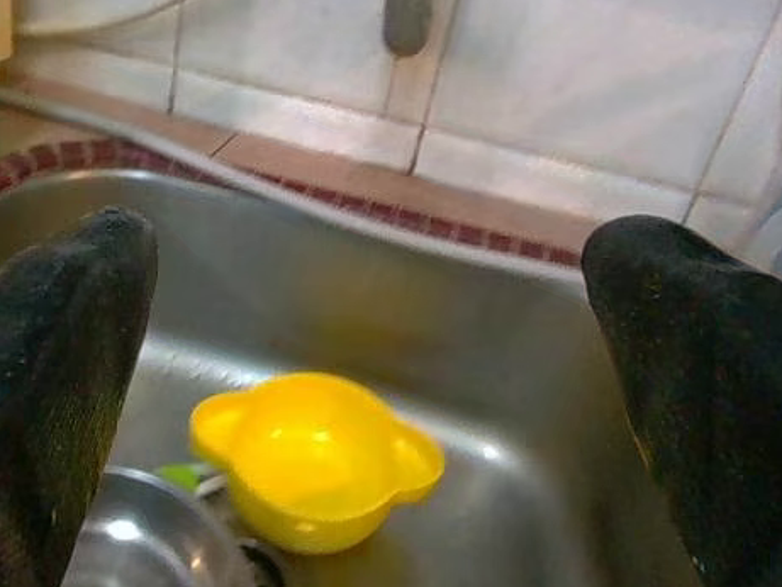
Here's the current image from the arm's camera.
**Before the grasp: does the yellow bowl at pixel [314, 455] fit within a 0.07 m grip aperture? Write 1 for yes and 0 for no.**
0

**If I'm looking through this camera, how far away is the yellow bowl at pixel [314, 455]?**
0.402 m

